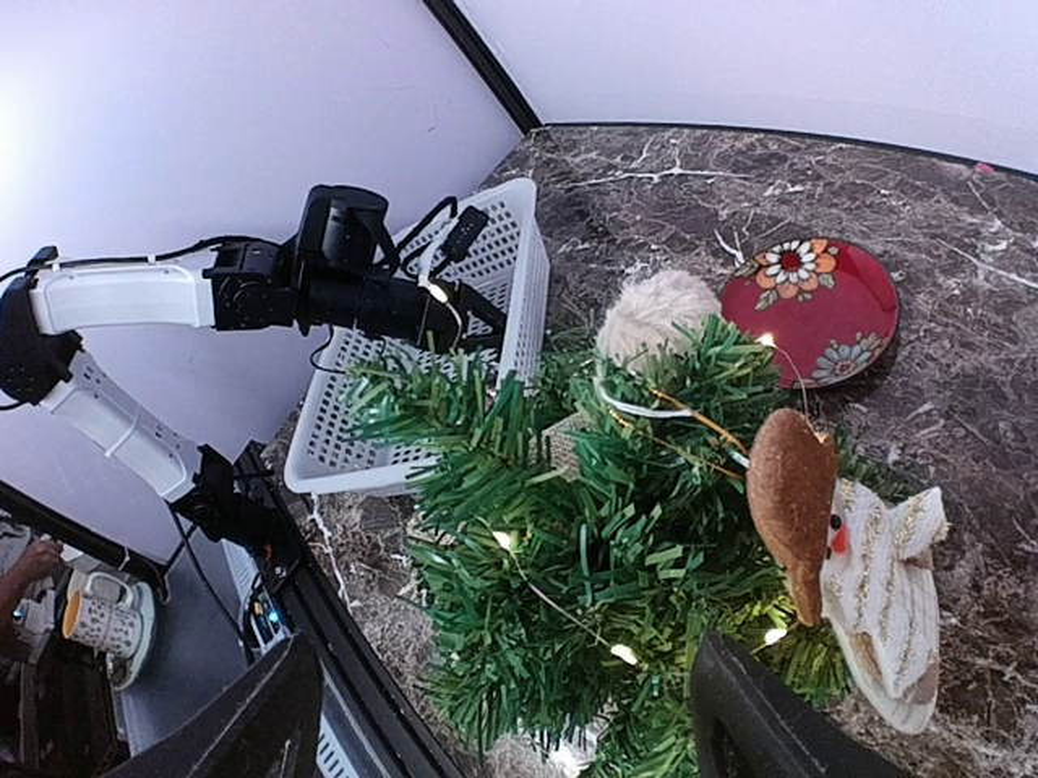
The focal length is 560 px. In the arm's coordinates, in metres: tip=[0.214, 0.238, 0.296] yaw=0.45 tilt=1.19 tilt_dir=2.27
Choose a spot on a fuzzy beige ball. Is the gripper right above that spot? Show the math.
Fuzzy beige ball: pixel (657, 313)
Where the gripper would land: (643, 703)
Error right in the picture ≈ 0.032 m
Error up in the picture ≈ 0.127 m
Picture right, in the arm's axes = (cos(yaw), sin(yaw)) = (cos(0.45), sin(0.45)) = (0.900, 0.435)
Picture up, in the arm's axes = (-sin(yaw), cos(yaw)) = (-0.435, 0.900)
Move = error right × picture right + error up × picture up = 0.032 × (0.900, 0.435) + 0.127 × (-0.435, 0.900) = (-0.026, 0.128) m
Target = tip + move = (0.214, 0.238) + (-0.026, 0.128) = (0.188, 0.366) m
Distance to move = √((-0.026)² + 0.128²) = 0.131 m
Lined up (within 0.02 m)? 0.131 ≥ 0.02, so no
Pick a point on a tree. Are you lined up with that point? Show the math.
Tree: pixel (602, 551)
Where the gripper would land: (643, 703)
Error right in the picture ≈ -0.001 m
Error up in the picture ≈ 0.045 m
Picture right, in the arm's axes = (cos(yaw), sin(yaw)) = (cos(0.45), sin(0.45)) = (0.900, 0.435)
Picture up, in the arm's axes = (-sin(yaw), cos(yaw)) = (-0.435, 0.900)
Move = error right × picture right + error up × picture up = -0.001 × (0.900, 0.435) + 0.045 × (-0.435, 0.900) = (-0.020, 0.040) m
Target = tip + move = (0.214, 0.238) + (-0.020, 0.040) = (0.194, 0.278) m
Distance to move = √((-0.020)² + 0.040²) = 0.045 m
Lined up (within 0.02 m)? 0.045 ≥ 0.02, so no
